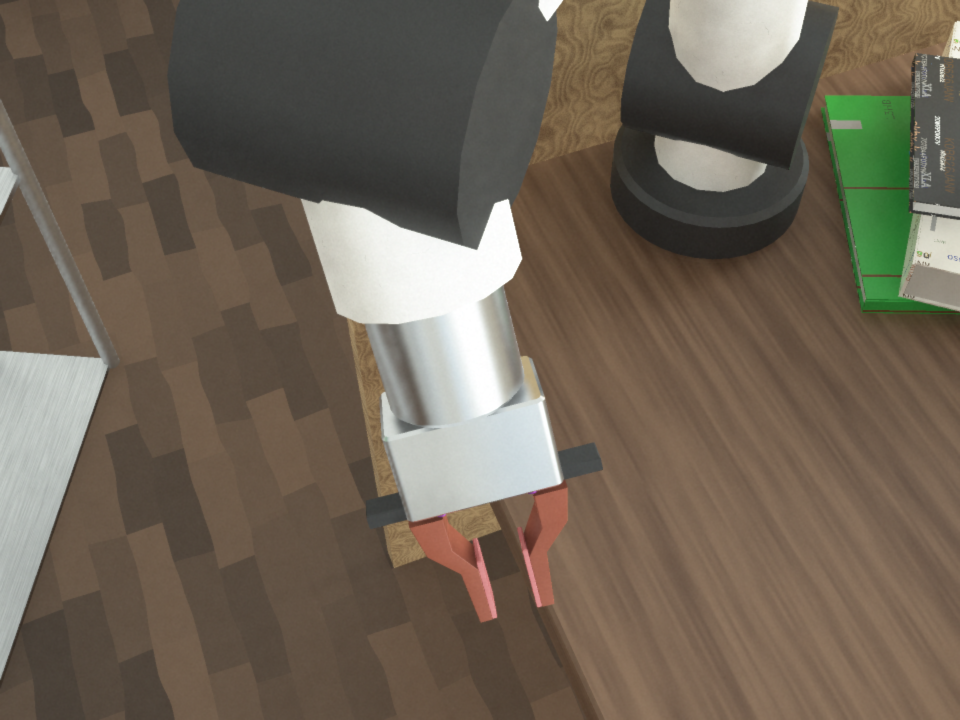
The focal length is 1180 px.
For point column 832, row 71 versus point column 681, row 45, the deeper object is point column 832, row 71.
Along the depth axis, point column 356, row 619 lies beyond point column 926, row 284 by 56 centimeters.
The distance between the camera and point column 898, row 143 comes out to 72 centimeters.
